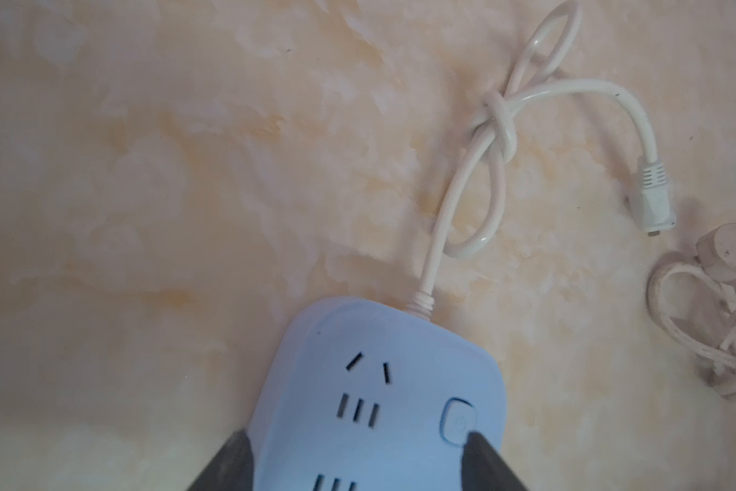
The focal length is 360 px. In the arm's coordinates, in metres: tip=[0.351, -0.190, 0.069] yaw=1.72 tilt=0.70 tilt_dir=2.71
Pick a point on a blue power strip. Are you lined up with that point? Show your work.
Blue power strip: pixel (389, 372)
Spot straight below the gripper: (320, 416)
Offset right in the picture ≈ 0.026 m
Offset up in the picture ≈ 0.011 m
Picture right, in the arm's axes = (cos(yaw), sin(yaw)) = (cos(1.72), sin(1.72)) = (-0.149, 0.989)
Picture up, in the arm's axes = (-sin(yaw), cos(yaw)) = (-0.989, -0.149)
Move = offset right * picture right + offset up * picture up = 0.026 * (-0.149, 0.989) + 0.011 * (-0.989, -0.149) = (-0.015, 0.024) m
Goal = tip + move = (0.351, -0.190) + (-0.015, 0.024) = (0.336, -0.166) m
Length of the move = sqrt((-0.015)^2 + 0.024^2) = 0.028 m
Lined up (within 0.02 m)? 0.028 >= 0.02, so no
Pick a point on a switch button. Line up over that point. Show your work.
Switch button: pixel (459, 419)
Spot straight below the gripper: (320, 416)
Offset right in the picture ≈ 0.055 m
Offset up in the picture ≈ -0.008 m
Picture right, in the arm's axes = (cos(yaw), sin(yaw)) = (cos(1.72), sin(1.72)) = (-0.149, 0.989)
Picture up, in the arm's axes = (-sin(yaw), cos(yaw)) = (-0.989, -0.149)
Move = offset right * picture right + offset up * picture up = 0.055 * (-0.149, 0.989) + (-0.008) * (-0.989, -0.149) = (0.000, 0.056) m
Goal = tip + move = (0.351, -0.190) + (0.000, 0.056) = (0.351, -0.134) m
Length of the move = sqrt(0.000^2 + 0.056^2) = 0.056 m
Lined up before the move (within 0.02 m)? 0.056 >= 0.02, so no
